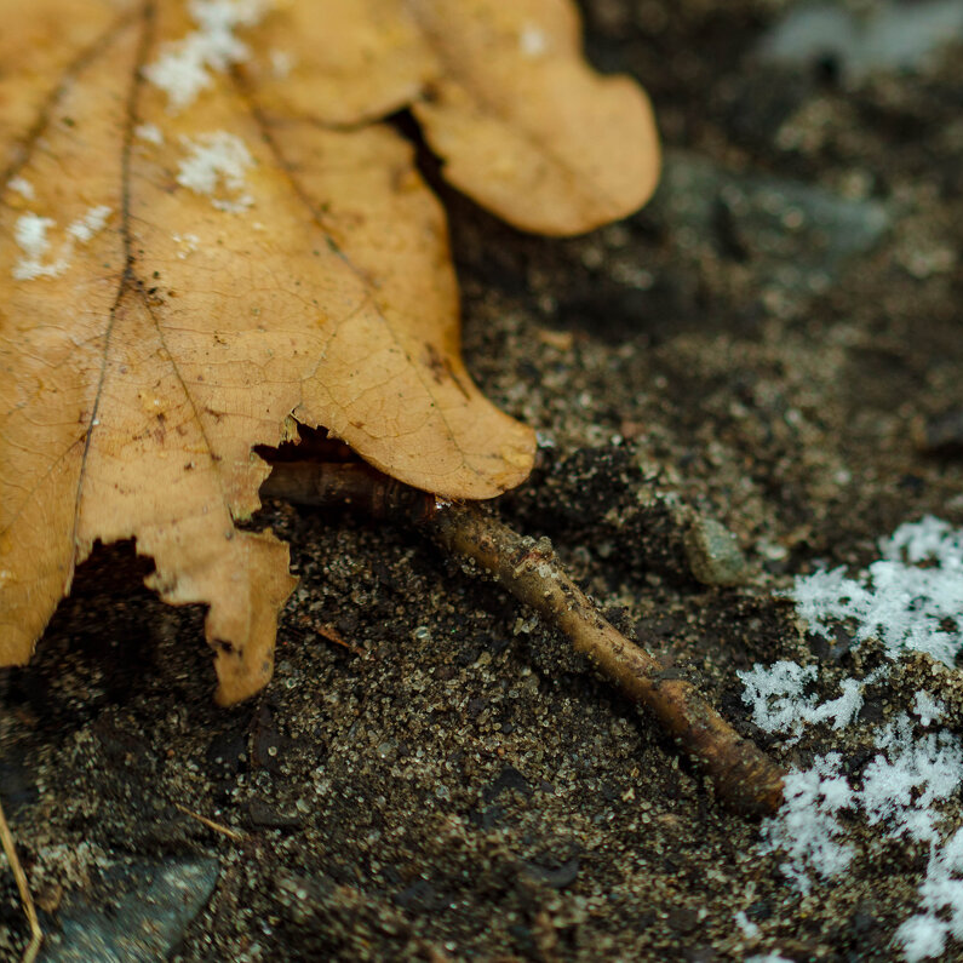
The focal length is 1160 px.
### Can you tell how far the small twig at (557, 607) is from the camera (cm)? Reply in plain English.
The camera sees the small twig at (557, 607) at a depth of 9.4 cm.

